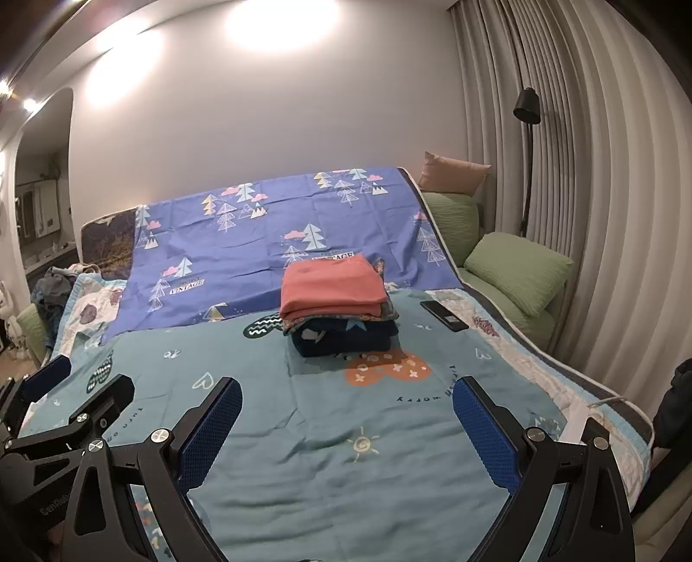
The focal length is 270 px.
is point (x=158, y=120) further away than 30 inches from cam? yes
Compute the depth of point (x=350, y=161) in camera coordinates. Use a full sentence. The distance between the camera and point (x=350, y=161) comes out to 53.8 inches.
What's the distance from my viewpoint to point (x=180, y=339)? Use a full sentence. Judging by eye, point (x=180, y=339) is 22.6 inches from the camera.
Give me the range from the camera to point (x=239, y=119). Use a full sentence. The estimated depth of point (x=239, y=119) from the camera is 44.9 inches.
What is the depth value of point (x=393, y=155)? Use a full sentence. The distance between the lens and point (x=393, y=155) is 54.9 inches.
